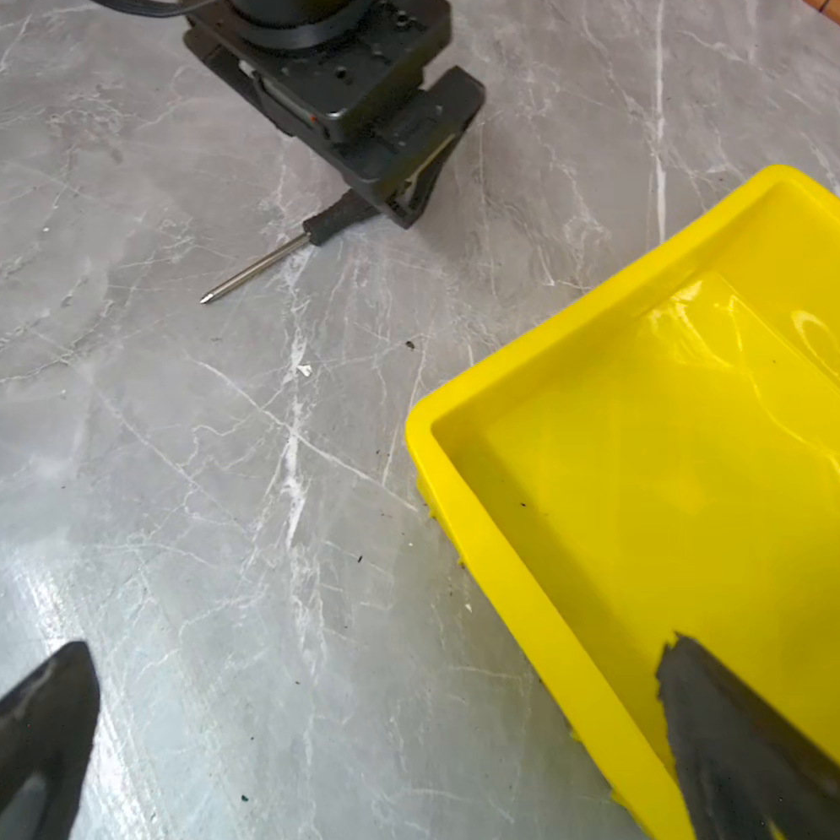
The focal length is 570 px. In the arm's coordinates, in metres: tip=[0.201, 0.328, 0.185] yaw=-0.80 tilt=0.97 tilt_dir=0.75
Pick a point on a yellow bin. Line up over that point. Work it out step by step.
Yellow bin: pixel (772, 460)
Going straight down, the gripper lands at: (365, 672)
Error right in the image: about 0.207 m
Error up in the image: about 0.086 m
Image right, in the arm's axes = (cos(yaw), sin(yaw)) = (cos(-0.80), sin(-0.80)) = (0.697, -0.717)
Image up, in the arm's axes = (-sin(yaw), cos(yaw)) = (0.717, 0.697)
Move = error right * image right + error up * image up = 0.207 * (0.697, -0.717) + 0.086 * (0.717, 0.697) = (0.206, -0.088) m
New position = tip + move = (0.201, 0.328) + (0.206, -0.088) = (0.407, 0.240) m
Distance to move = sqrt(0.206^2 + (-0.088)^2) = 0.224 m
Lined up already (within 0.02 m)? 0.224 >= 0.02, so no
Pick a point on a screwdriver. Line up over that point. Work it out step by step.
Screwdriver: pixel (322, 224)
Going straight down, the gripper lands at: (365, 672)
Error right in the image: about -0.026 m
Error up in the image: about 0.217 m
Image right, in the arm's axes = (cos(yaw), sin(yaw)) = (cos(-0.80), sin(-0.80)) = (0.697, -0.717)
Image up, in the arm's axes = (-sin(yaw), cos(yaw)) = (0.717, 0.697)
Move = error right * image right + error up * image up = -0.026 * (0.697, -0.717) + 0.217 * (0.717, 0.697) = (0.137, 0.170) m
New position = tip + move = (0.201, 0.328) + (0.137, 0.170) = (0.338, 0.498) m
Distance to move = sqrt(0.137^2 + 0.170^2) = 0.218 m
Lined up already (within 0.02 m)? 0.218 >= 0.02, so no
